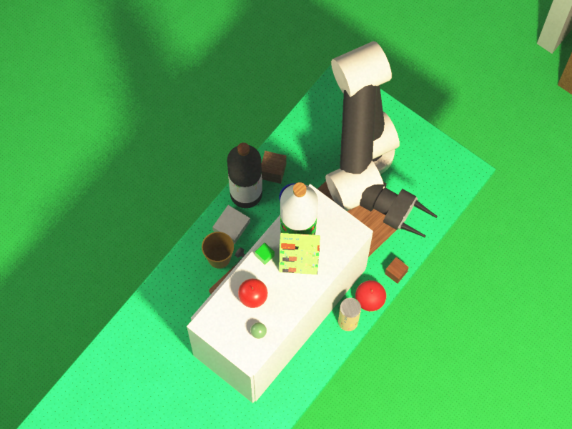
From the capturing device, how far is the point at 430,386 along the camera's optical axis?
4.135 meters

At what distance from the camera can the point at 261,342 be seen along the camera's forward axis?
3264 millimetres

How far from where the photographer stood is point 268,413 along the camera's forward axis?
3484mm

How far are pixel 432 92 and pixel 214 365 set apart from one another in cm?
147.0

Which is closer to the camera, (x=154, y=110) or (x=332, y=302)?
(x=332, y=302)

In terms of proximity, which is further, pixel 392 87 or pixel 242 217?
pixel 392 87

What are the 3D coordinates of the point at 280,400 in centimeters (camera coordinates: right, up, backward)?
(-1.4, -47.9, -349.7)

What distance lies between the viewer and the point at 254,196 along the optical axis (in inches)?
142.54

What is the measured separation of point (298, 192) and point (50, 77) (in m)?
1.693

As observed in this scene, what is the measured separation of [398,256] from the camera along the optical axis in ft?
11.933

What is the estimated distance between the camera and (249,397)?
3450 mm

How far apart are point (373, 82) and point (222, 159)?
1.086m

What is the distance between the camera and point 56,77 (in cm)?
449.7

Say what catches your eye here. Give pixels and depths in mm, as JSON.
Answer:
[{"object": "bottle", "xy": [299, 209], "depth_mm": 3110}, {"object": "box", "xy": [232, 223], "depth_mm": 3636}]

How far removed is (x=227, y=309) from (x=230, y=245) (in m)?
0.322

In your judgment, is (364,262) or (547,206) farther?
(547,206)

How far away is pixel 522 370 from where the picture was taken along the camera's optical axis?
4.154m

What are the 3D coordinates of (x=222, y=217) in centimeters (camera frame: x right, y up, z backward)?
(-17.2, -0.9, -364.2)
